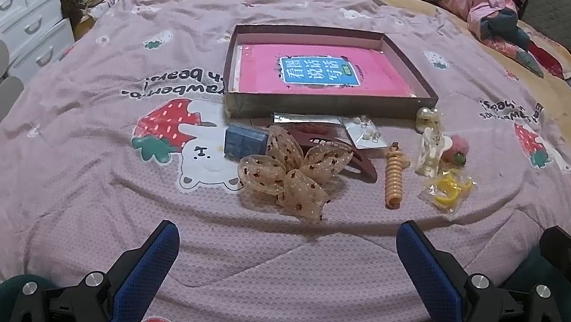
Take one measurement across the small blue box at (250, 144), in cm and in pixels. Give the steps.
Actual size ≈ 4.4 cm
Endpoints: (225, 140), (266, 147)
Size in the image = √((266 − 225)² + (147 − 140)²) = 42 px
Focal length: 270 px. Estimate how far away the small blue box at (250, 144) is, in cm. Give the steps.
Distance from the camera = focal length × actual size ÷ size in the image = 270 × 4.4 ÷ 42 = 28.3 cm
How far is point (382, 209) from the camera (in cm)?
25.2
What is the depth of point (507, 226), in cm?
23.3
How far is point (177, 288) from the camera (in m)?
0.186
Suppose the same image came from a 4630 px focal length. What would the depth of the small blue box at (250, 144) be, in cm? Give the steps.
Distance from the camera = focal length × actual size ÷ size in the image = 4630 × 4.4 ÷ 42 = 485.0 cm
